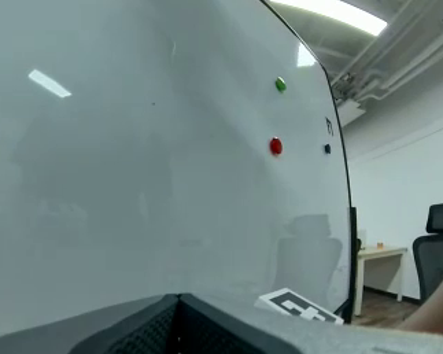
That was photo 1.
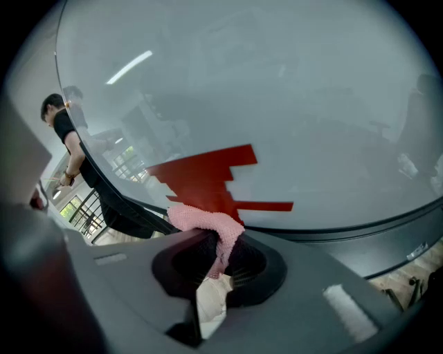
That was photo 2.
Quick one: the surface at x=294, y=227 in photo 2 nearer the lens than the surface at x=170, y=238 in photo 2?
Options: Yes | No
No
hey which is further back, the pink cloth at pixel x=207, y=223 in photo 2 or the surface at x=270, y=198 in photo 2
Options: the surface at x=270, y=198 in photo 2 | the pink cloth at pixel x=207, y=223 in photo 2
the pink cloth at pixel x=207, y=223 in photo 2
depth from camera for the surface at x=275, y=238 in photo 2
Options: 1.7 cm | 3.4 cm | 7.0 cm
7.0 cm
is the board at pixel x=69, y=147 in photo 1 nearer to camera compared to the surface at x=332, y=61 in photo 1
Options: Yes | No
Yes
